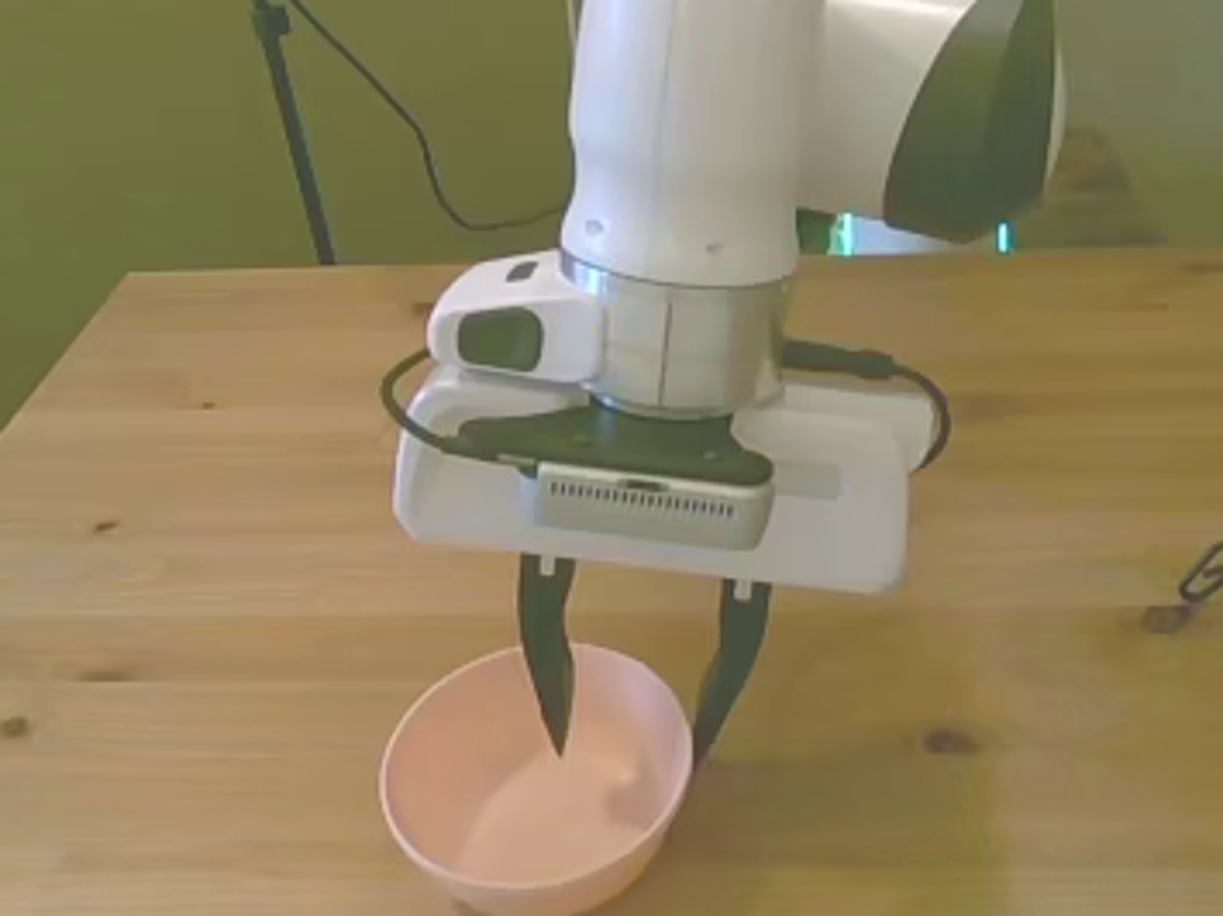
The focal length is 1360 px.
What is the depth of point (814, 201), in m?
0.55
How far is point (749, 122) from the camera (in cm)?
44.7
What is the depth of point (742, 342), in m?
0.48
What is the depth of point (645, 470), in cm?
51.5
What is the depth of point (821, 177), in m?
0.53
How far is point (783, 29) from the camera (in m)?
0.44
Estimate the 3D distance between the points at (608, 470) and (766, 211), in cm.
11.9
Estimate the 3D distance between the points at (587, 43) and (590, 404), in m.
0.13
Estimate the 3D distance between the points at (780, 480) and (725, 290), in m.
0.09
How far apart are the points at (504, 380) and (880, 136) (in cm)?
16.7
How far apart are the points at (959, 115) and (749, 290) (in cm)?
10.6
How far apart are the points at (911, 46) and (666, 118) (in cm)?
11.6
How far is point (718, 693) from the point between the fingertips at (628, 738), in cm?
5.1
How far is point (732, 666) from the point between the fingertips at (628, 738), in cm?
6.4
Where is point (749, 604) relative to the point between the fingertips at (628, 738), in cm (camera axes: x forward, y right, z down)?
-3.9, 5.0, -6.4
